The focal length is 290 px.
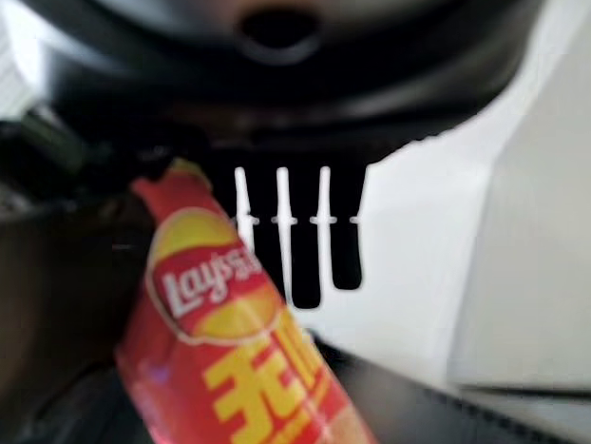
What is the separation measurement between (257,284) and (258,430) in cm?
4.6

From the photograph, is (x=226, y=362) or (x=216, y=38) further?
(x=226, y=362)

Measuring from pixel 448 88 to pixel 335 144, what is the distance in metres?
0.03

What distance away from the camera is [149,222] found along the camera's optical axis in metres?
0.07

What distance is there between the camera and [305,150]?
7.4 cm

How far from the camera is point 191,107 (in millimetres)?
63

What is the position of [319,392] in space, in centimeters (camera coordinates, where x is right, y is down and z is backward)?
(0.7, 5.3, -8.7)

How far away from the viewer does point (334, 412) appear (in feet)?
0.29

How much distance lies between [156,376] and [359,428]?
68 mm

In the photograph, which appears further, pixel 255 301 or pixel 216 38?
pixel 255 301

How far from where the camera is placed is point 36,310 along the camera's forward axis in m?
0.07

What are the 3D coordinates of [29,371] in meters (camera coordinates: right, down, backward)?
(-0.066, 0.037, -0.069)

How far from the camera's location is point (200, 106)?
62mm

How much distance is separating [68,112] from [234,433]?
0.10m

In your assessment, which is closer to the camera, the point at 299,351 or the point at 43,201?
the point at 43,201

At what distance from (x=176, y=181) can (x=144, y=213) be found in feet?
0.04

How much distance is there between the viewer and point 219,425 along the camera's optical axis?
0.09 meters

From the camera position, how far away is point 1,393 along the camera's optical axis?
6.5cm

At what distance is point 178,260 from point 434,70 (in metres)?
0.08

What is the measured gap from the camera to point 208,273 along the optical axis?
0.258 feet

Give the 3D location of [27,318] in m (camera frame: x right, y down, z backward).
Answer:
(-0.063, 0.023, -0.066)
